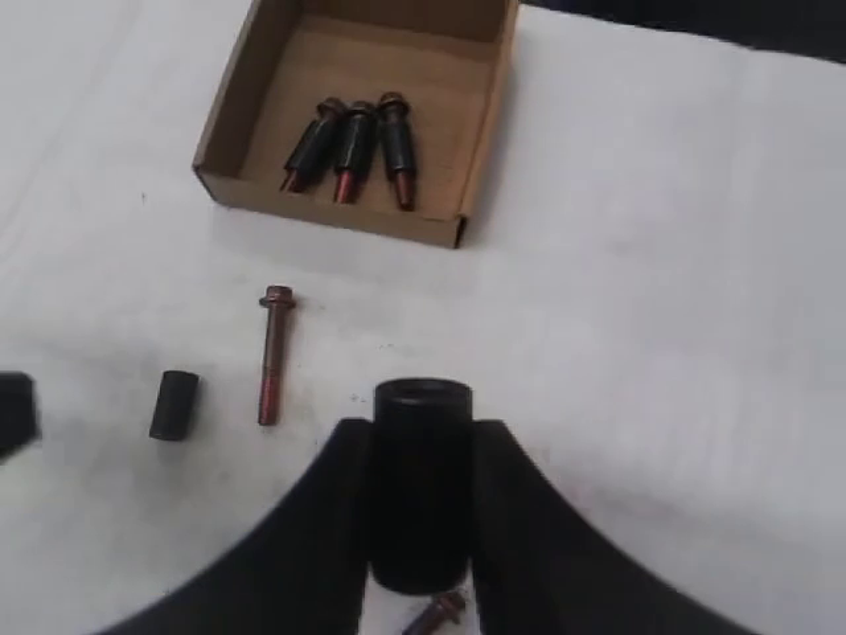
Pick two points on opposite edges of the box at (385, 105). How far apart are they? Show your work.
Actual span ≈ 15.9 cm
Edge pixels: (222, 75), (496, 127)
Apparent span = √((496 − 222)² + (127 − 75)²) = 279 px
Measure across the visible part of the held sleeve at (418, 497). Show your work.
Actual span ≈ 3.6 cm
Edge pixels: (417, 595), (420, 379)
Apparent span = √((420 − 417)² + (595 − 379)²) = 216 px
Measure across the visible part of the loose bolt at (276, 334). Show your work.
Actual span ≈ 7.4 cm
Edge pixels: (276, 424), (277, 286)
Apparent span = √((277 − 276)² + (424 − 286)²) = 138 px
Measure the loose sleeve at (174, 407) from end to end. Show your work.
Actual span ≈ 3.5 cm
Edge pixels: (167, 439), (183, 371)
Apparent span = √((183 − 167)² + (439 − 371)²) = 70 px
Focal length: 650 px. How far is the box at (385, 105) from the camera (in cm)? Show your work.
Distance from the camera = focal length × actual span ÷ apparent span = 650 × 15.9 ÷ 279 = 37.0 cm
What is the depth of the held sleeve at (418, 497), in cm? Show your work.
Distance from the camera = focal length × actual span ÷ apparent span = 650 × 3.6 ÷ 216 = 10.8 cm
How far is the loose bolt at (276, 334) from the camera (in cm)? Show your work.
Distance from the camera = focal length × actual span ÷ apparent span = 650 × 7.4 ÷ 138 = 34.9 cm
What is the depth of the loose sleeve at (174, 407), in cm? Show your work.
Distance from the camera = focal length × actual span ÷ apparent span = 650 × 3.5 ÷ 70 = 32.5 cm
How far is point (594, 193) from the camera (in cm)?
39.3
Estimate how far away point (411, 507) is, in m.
0.106
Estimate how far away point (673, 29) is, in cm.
43.8
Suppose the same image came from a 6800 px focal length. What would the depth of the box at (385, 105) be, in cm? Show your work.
Distance from the camera = focal length × actual span ÷ apparent span = 6800 × 15.9 ÷ 279 = 387.5 cm
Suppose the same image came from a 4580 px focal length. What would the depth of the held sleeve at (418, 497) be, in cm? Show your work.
Distance from the camera = focal length × actual span ÷ apparent span = 4580 × 3.6 ÷ 216 = 76.3 cm
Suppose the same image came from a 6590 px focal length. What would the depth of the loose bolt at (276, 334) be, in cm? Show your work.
Distance from the camera = focal length × actual span ÷ apparent span = 6590 × 7.4 ÷ 138 = 353.4 cm
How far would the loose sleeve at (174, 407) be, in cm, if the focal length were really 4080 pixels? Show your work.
Distance from the camera = focal length × actual span ÷ apparent span = 4080 × 3.5 ÷ 70 = 204.0 cm
